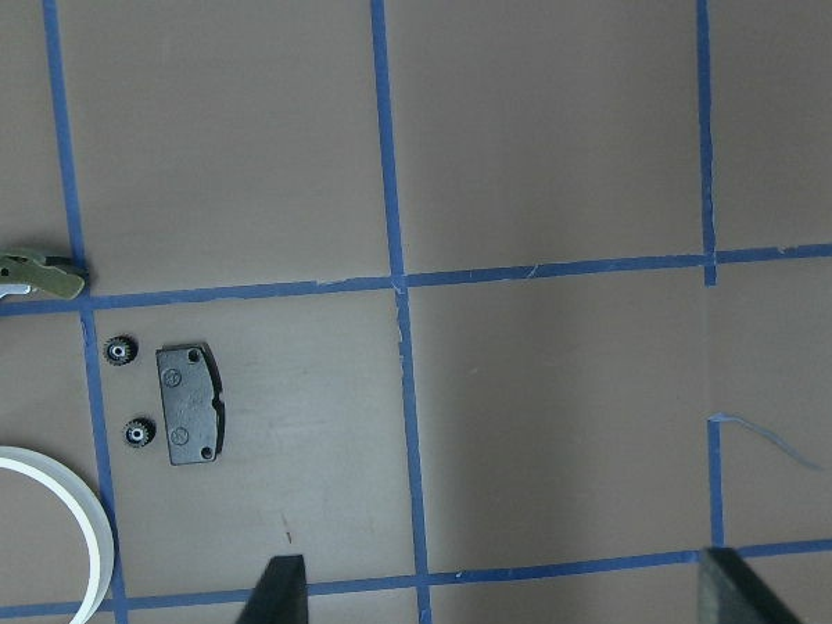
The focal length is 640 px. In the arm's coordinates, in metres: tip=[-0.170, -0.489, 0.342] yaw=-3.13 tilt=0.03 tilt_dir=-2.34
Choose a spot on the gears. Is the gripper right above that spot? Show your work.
Gears: at (119, 354)
Where the gripper would land: (453, 372)
Gap right in the image ≈ -0.255 m
Gap up in the image ≈ 0.018 m
Image right, in the arm's axes = (cos(yaw), sin(yaw)) = (cos(-3.13), sin(-3.13)) = (-1.000, -0.012)
Image up, in the arm's axes = (-sin(yaw), cos(yaw)) = (0.012, -1.000)
Move = gap right · image right + gap up · image up = -0.255 · (-1.000, -0.012) + 0.018 · (0.012, -1.000) = (0.255, -0.015) m
Target = tip + move = (-0.170, -0.489) + (0.255, -0.015) = (0.085, -0.504) m
Length of the move = √(0.255² + (-0.015)²) = 0.255 m
Lined up (within 0.02 m)? 0.255 ≥ 0.02, so no
